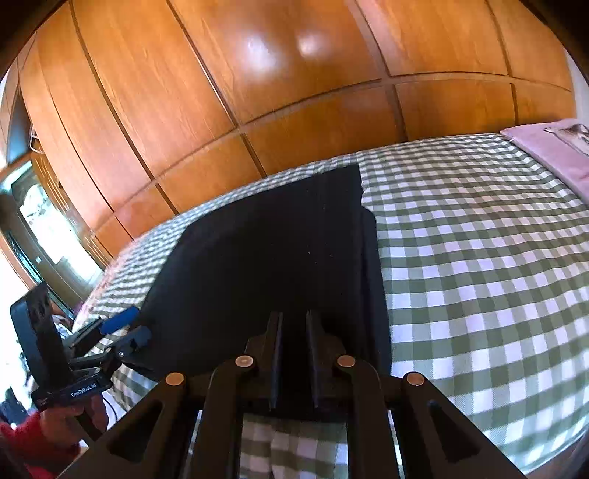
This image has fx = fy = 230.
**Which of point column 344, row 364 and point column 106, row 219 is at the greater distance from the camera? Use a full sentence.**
Given point column 344, row 364 and point column 106, row 219, the farther one from the lens is point column 106, row 219.

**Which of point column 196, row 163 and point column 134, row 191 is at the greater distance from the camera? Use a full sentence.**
Given point column 196, row 163 and point column 134, row 191, the farther one from the lens is point column 134, row 191.

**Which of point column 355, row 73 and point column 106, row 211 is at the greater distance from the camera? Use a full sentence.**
Given point column 355, row 73 and point column 106, row 211, the farther one from the lens is point column 106, row 211.

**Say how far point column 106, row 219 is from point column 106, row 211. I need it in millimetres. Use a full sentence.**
The direct distance between point column 106, row 219 and point column 106, row 211 works out to 57 mm.

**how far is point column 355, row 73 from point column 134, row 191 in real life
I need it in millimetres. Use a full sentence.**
The Euclidean distance from point column 134, row 191 to point column 355, row 73 measures 832 mm.

